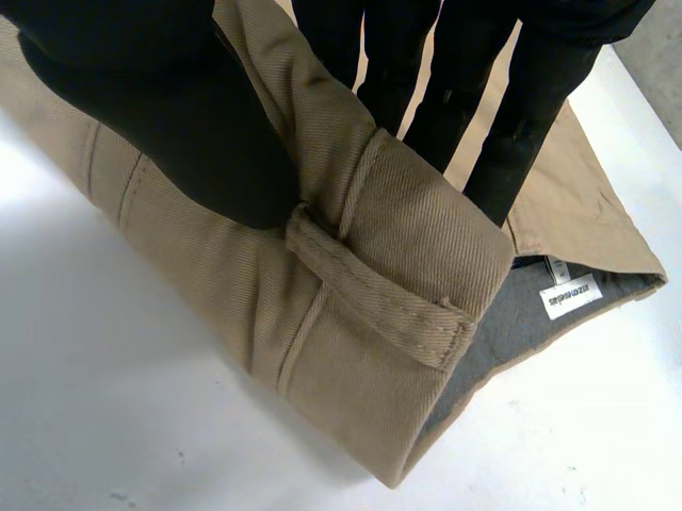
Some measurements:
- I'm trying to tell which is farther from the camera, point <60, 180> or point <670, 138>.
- Point <670, 138>.
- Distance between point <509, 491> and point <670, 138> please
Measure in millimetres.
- 626mm.
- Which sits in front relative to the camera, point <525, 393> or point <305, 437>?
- Point <305, 437>.
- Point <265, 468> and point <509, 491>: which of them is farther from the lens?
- Point <509, 491>.
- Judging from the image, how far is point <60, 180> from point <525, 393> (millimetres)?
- 209mm.
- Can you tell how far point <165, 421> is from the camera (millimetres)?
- 115mm.
